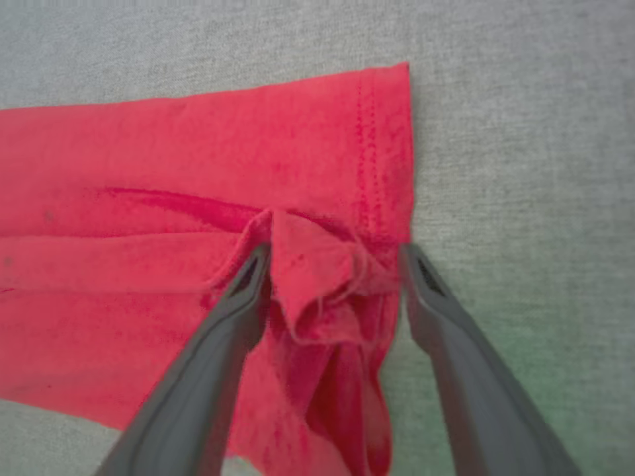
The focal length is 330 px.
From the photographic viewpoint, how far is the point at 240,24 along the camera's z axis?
0.504 ft

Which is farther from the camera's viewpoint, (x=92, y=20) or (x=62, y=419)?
(x=92, y=20)

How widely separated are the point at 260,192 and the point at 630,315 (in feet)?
0.402

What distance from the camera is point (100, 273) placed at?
0.418 ft

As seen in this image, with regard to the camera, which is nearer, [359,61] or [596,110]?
[596,110]

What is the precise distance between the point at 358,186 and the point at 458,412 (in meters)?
0.076

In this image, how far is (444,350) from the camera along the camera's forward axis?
7.1 centimetres

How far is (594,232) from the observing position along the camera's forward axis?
0.089 meters

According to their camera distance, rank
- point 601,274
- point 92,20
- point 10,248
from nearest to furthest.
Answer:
point 601,274, point 10,248, point 92,20

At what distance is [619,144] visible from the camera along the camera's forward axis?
91mm

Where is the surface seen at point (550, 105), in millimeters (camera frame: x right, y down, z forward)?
(76, -43, 99)

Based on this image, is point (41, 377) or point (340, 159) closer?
point (340, 159)

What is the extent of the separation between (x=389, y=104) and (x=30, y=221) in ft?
0.592

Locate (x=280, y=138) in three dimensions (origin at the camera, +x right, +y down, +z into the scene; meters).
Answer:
(-0.015, -0.039, 0.126)

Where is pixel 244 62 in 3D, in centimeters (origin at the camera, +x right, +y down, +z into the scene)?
(-3.3, -7.9, 14.5)

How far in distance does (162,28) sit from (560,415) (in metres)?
0.239

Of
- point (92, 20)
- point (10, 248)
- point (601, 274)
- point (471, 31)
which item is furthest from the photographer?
point (92, 20)

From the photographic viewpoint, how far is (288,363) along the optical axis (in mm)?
108

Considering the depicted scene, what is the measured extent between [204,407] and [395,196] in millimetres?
81

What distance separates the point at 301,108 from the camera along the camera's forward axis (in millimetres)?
126

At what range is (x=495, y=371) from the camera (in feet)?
0.207

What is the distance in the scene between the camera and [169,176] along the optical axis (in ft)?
0.445
